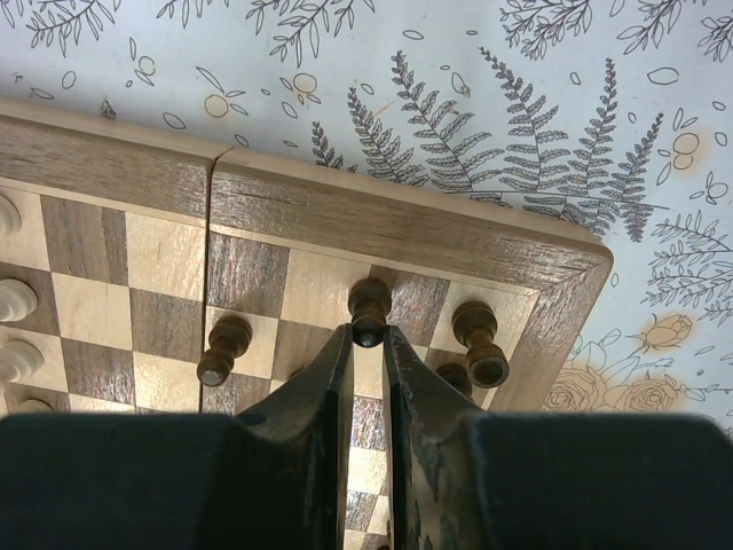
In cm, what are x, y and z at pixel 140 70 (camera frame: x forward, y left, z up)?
(15.7, 8.2, 7.4)

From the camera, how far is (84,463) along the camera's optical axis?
1.24 inches

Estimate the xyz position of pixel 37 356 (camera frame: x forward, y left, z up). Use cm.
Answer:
(18.4, 13.9, -3.2)

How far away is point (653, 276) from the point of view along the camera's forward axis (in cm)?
18.7

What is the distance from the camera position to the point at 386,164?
16.9cm

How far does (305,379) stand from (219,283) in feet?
0.27

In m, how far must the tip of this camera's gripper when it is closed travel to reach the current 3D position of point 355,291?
0.02

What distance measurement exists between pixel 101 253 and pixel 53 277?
2.4cm

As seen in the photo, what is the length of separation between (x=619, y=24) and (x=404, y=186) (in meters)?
0.09

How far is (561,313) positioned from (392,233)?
0.07 metres

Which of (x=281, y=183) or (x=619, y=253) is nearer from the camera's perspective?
(x=281, y=183)

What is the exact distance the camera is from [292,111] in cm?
16.2

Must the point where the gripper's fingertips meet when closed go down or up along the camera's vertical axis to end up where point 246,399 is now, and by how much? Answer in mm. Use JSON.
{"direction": "down", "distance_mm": 32}

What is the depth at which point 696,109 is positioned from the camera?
156 millimetres

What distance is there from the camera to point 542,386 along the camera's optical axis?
0.606 ft

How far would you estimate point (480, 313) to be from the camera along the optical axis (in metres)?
0.16

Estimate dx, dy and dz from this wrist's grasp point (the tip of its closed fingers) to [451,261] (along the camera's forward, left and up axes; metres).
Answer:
(0.010, -0.030, 0.026)

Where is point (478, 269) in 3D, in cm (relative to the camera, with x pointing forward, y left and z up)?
(16.1, -3.8, 0.4)

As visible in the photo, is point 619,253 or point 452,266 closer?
point 452,266

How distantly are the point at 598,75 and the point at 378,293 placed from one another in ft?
0.35

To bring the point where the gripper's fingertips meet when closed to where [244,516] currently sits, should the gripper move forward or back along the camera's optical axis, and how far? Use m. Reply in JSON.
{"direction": "back", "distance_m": 0.109}

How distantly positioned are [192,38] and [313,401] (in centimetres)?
13.5

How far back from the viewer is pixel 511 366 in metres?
0.18

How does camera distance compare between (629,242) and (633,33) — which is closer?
(633,33)

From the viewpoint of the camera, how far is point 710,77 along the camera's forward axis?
0.498ft
